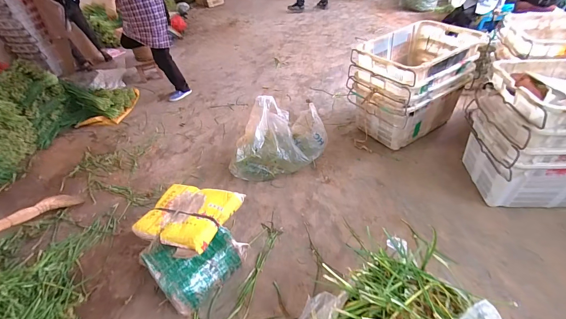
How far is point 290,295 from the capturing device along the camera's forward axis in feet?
4.26

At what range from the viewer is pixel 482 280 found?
1.27 m

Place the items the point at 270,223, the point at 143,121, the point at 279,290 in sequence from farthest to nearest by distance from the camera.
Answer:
the point at 143,121 > the point at 270,223 > the point at 279,290

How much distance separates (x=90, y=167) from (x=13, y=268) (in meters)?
0.81

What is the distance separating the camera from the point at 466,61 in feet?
5.66

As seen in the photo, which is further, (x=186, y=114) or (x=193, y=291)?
(x=186, y=114)

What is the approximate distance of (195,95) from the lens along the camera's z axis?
9.121ft

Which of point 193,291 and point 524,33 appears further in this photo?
point 524,33

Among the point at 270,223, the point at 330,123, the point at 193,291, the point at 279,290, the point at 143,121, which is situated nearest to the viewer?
the point at 193,291

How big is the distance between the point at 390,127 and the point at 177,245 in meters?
1.43

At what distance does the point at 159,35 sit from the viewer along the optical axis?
7.707 ft

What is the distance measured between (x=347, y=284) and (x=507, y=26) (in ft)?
6.07

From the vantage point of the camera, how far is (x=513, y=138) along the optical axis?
1.29 metres

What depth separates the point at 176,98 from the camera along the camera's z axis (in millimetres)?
2735

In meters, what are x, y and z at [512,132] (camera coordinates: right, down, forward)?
(1.022, -0.121, 1.288)

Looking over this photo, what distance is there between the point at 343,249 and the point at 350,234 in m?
0.10

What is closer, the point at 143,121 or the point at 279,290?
the point at 279,290

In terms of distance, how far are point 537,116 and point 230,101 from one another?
2194 millimetres

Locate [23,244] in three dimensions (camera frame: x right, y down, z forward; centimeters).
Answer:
(-146.8, 48.1, 161.7)

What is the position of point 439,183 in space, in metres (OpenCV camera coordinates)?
(0.914, 0.139, 1.686)

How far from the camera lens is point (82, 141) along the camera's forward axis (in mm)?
2447

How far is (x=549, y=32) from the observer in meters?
1.75

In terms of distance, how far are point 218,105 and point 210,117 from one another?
289mm
